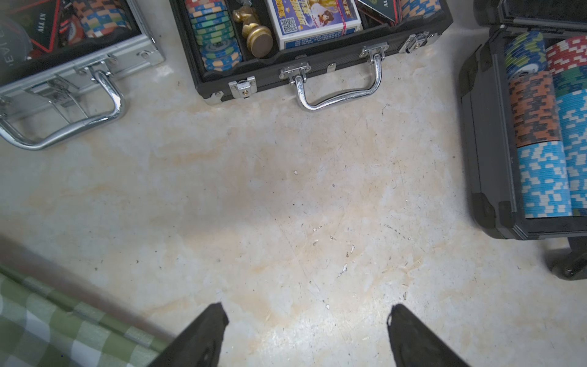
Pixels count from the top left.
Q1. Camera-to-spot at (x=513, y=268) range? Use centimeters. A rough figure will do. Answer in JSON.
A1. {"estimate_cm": 25}

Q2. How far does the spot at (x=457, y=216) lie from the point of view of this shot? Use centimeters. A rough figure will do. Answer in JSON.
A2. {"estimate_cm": 25}

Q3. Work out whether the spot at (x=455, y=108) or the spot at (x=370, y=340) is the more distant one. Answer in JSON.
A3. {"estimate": "spot at (x=455, y=108)"}

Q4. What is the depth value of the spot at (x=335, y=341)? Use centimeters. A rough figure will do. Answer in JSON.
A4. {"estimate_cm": 22}

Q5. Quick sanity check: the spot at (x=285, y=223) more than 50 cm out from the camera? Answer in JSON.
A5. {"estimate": false}

